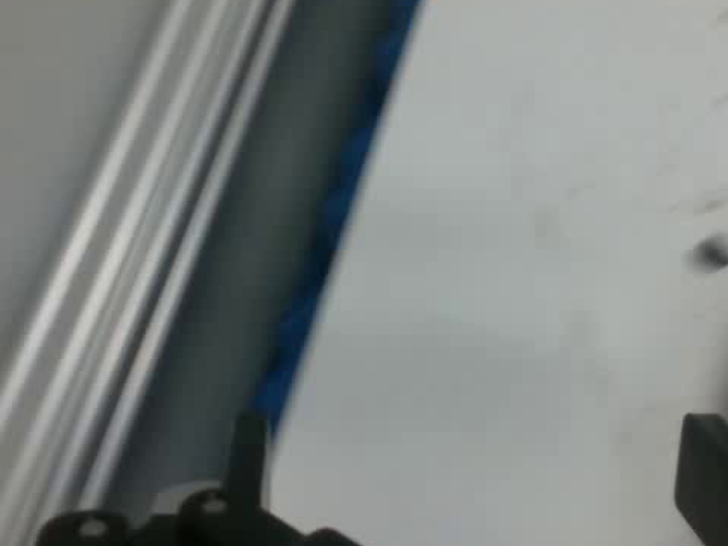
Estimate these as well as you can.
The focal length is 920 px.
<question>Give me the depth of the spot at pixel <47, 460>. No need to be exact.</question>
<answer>Roughly 15 inches from the viewpoint.</answer>
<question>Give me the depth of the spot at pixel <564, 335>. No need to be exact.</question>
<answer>Roughly 15 inches from the viewpoint.</answer>
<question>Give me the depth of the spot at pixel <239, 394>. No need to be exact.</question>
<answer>Roughly 16 inches from the viewpoint.</answer>
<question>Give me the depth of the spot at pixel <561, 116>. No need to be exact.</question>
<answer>Roughly 16 inches from the viewpoint.</answer>
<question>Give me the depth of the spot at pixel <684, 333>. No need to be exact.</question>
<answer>Roughly 14 inches from the viewpoint.</answer>
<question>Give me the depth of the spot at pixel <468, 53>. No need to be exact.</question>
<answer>Roughly 17 inches from the viewpoint.</answer>
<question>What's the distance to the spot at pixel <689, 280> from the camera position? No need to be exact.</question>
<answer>The camera is 15 inches from the spot at pixel <689, 280>.</answer>
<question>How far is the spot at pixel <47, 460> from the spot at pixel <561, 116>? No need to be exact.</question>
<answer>Roughly 10 inches.</answer>
